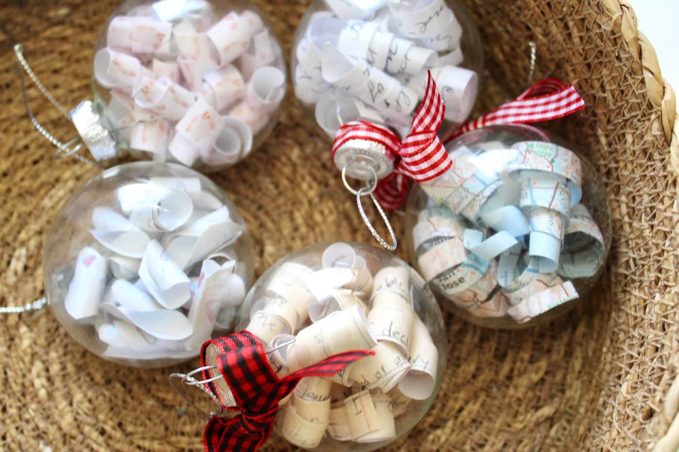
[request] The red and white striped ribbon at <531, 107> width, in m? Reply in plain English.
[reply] About 0.012 m, judging by the image.
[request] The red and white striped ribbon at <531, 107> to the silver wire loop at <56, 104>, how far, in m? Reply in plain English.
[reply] That's roughly 0.189 m.
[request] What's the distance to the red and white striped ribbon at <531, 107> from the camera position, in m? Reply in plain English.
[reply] 0.368 m or so.
